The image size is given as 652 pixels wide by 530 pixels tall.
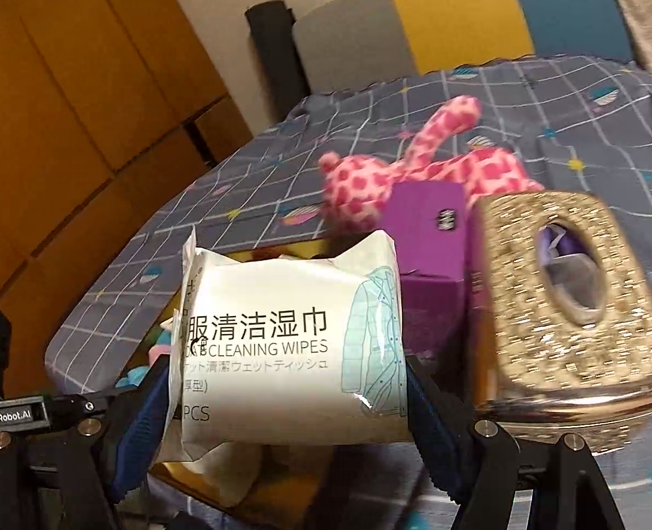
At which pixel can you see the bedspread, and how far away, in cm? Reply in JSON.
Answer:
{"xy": [535, 115], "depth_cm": 54.0}

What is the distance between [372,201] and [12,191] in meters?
0.902

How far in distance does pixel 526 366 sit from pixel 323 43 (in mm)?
1121

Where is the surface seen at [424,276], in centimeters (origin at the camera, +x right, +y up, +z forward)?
(5.4, -0.6, 17.6)

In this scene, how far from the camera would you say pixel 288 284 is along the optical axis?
0.368 feet

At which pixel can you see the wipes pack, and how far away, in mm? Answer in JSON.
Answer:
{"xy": [290, 344], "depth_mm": 100}

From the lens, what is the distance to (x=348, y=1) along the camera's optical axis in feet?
2.755

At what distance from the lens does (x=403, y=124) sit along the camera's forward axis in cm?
65.6

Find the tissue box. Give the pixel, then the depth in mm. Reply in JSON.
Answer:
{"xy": [568, 317], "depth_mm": 131}

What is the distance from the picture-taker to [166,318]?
382 millimetres

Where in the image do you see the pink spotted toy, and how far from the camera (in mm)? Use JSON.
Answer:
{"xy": [377, 180], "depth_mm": 340}

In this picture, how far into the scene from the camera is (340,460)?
0.223 meters

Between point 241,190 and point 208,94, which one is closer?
point 241,190

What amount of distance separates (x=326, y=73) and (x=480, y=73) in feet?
1.705

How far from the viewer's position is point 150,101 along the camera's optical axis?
998 millimetres

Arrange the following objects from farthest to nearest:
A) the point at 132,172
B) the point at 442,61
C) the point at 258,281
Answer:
1. the point at 132,172
2. the point at 442,61
3. the point at 258,281

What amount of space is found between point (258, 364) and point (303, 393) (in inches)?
0.65

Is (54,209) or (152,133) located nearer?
(54,209)

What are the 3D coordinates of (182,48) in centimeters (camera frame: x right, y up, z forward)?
(-58.0, 93.2, 111.8)

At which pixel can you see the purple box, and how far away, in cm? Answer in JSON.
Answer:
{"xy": [426, 235], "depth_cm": 19.7}

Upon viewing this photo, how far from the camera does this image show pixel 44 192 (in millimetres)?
668

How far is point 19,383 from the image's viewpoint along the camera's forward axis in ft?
1.815
